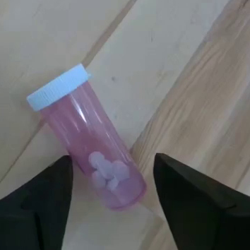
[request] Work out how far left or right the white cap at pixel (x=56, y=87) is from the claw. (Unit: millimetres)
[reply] left by 23
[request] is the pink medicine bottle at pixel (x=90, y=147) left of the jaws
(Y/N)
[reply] Y
